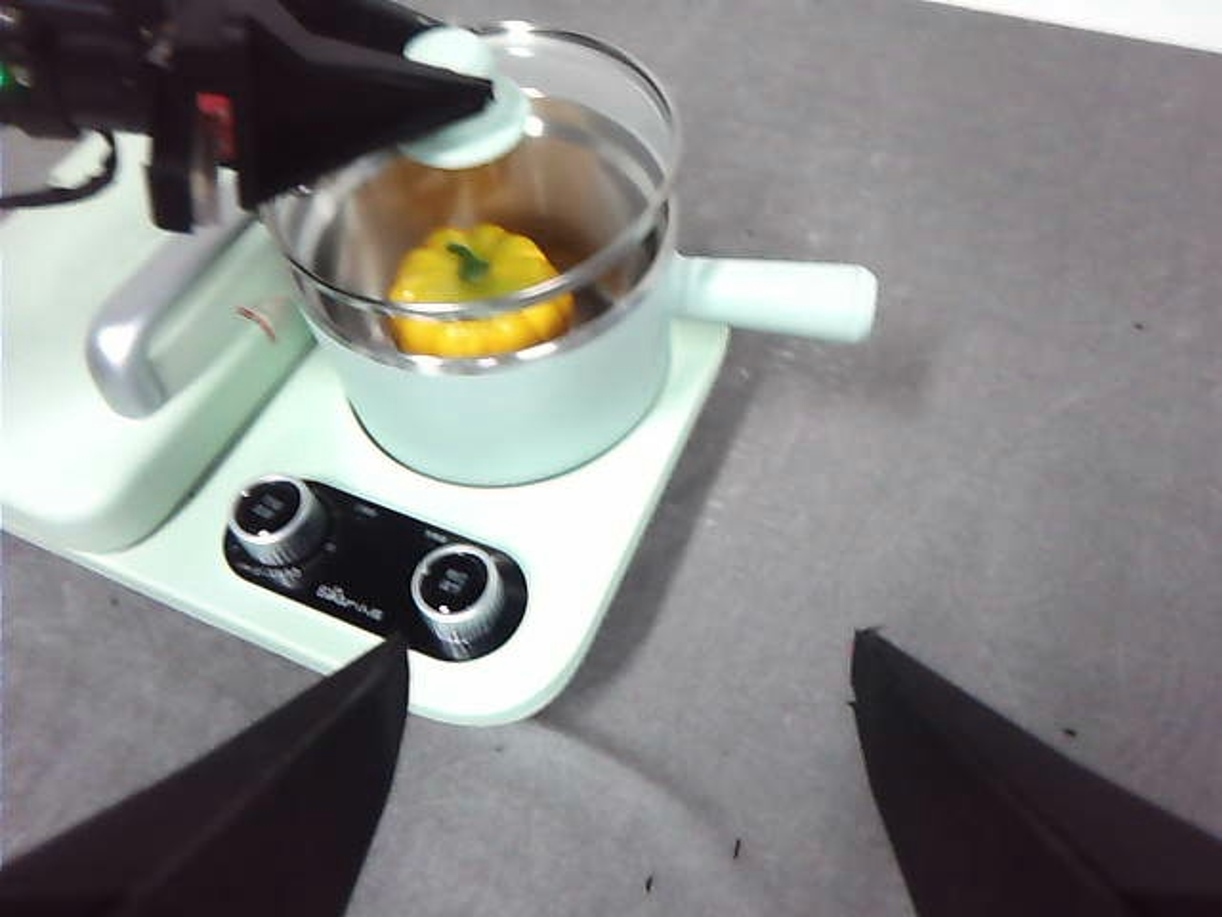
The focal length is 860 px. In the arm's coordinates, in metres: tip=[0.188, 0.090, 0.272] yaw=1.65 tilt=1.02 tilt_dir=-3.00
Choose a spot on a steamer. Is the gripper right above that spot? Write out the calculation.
Steamer: at (518, 409)
Where the gripper would land: below the image
Error right in the image ≈ -0.055 m
Error up in the image ≈ 0.162 m
Image right, in the arm's axes = (cos(yaw), sin(yaw)) = (cos(1.65), sin(1.65)) = (-0.079, 0.997)
Image up, in the arm's axes = (-sin(yaw), cos(yaw)) = (-0.997, -0.079)
Move = error right × image right + error up × image up = -0.055 × (-0.079, 0.997) + 0.162 × (-0.997, -0.079) = (-0.157, -0.068) m
Target = tip + move = (0.188, 0.090) + (-0.157, -0.068) = (0.031, 0.022) m
Distance to move = √((-0.157)² + (-0.068)²) = 0.171 m
Lined up (within 0.02 m)? 0.171 ≥ 0.02, so no
